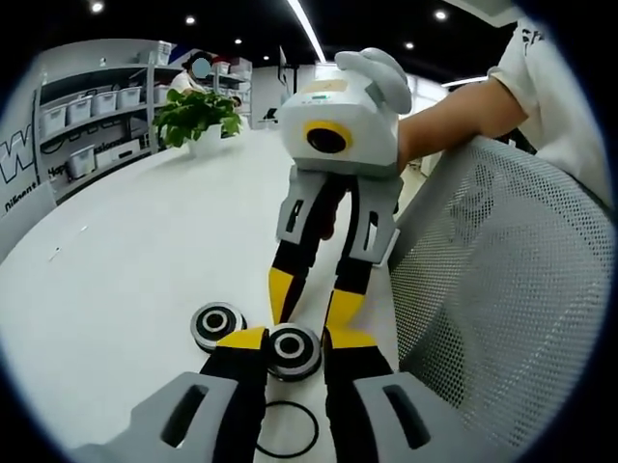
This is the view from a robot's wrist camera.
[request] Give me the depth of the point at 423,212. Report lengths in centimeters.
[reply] Roughly 22.4 centimeters
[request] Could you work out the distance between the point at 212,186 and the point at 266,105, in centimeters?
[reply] Roughly 547.7 centimeters
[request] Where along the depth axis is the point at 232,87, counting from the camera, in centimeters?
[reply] Roughly 330.9 centimeters
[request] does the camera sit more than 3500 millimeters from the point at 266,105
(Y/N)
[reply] Y
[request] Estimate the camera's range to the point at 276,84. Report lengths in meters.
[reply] Roughly 4.280 meters
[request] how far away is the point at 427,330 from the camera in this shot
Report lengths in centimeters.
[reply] Roughly 14.5 centimeters
